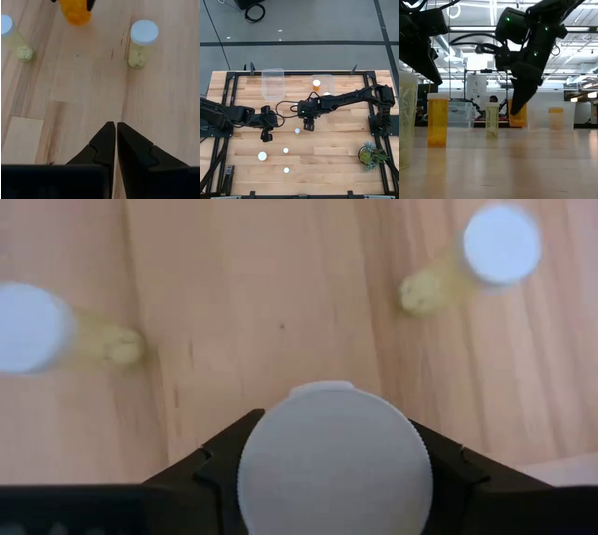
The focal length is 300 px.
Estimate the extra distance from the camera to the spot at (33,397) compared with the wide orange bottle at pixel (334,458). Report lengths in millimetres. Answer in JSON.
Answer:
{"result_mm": 73}
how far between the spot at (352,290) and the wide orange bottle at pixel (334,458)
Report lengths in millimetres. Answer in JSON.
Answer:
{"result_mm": 107}
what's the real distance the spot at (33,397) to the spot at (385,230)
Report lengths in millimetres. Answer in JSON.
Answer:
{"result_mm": 195}
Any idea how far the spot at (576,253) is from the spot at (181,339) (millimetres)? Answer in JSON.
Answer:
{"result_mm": 218}
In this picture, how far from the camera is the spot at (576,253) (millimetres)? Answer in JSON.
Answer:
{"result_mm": 166}
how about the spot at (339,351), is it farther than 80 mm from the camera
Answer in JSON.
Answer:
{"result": true}
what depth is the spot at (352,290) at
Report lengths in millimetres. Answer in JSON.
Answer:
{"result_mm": 157}
